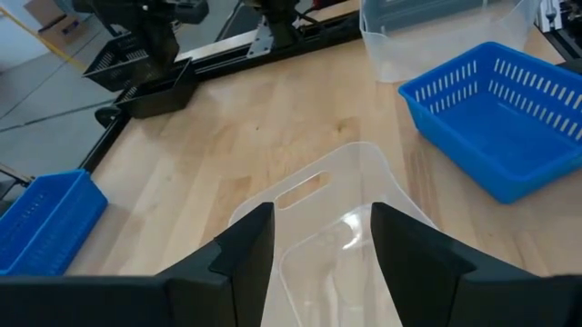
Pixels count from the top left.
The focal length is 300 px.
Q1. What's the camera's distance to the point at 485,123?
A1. 30.9 centimeters

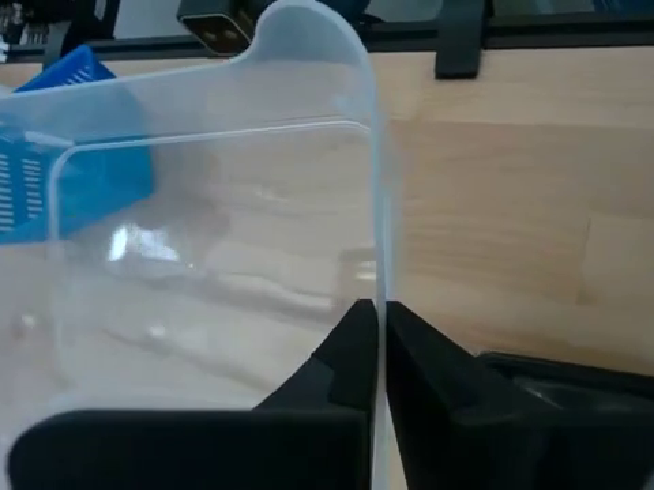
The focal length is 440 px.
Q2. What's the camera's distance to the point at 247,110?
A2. 33.0 centimeters

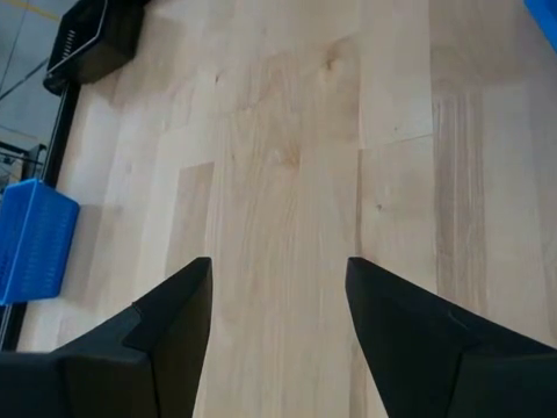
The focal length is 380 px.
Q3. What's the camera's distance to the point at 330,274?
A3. 24.3 centimeters

